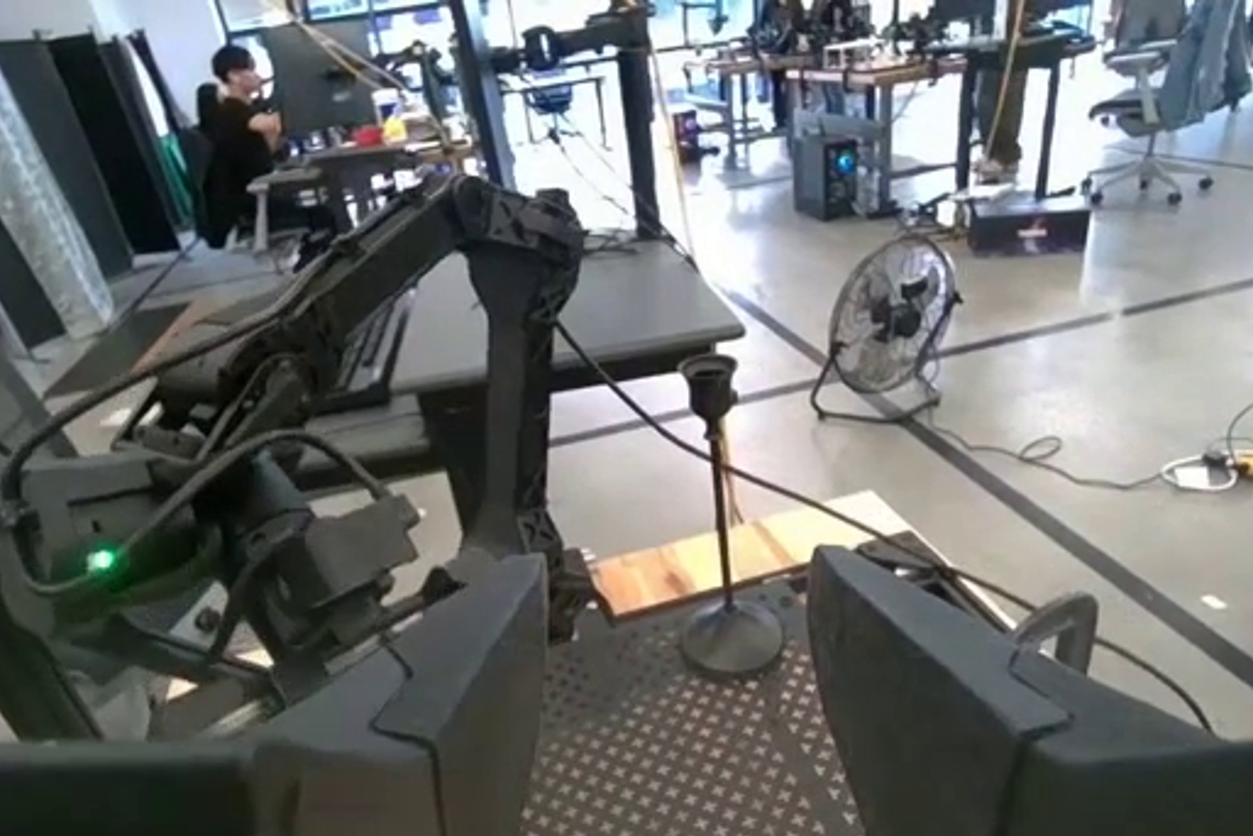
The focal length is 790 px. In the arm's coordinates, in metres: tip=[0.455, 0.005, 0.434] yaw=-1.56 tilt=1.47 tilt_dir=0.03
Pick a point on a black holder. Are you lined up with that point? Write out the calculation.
Black holder: at (733, 634)
Going straight down, the gripper lands: below the image
Gap right in the image ≈ 0.031 m
Gap up in the image ≈ 0.318 m
Image right, in the arm's axes = (cos(yaw), sin(yaw)) = (cos(-1.56), sin(-1.56)) = (0.011, -1.000)
Image up, in the arm's axes = (-sin(yaw), cos(yaw)) = (1.000, 0.011)
Move = gap right * image right + gap up * image up = 0.031 * (0.011, -1.000) + 0.318 * (1.000, 0.011) = (0.318, -0.028) m
New position = tip + move = (0.455, 0.005) + (0.318, -0.028) = (0.773, -0.023) m
Length of the move = sqrt(0.318^2 + (-0.028)^2) = 0.319 m
Lined up (within 0.02 m)? 0.319 >= 0.02, so no
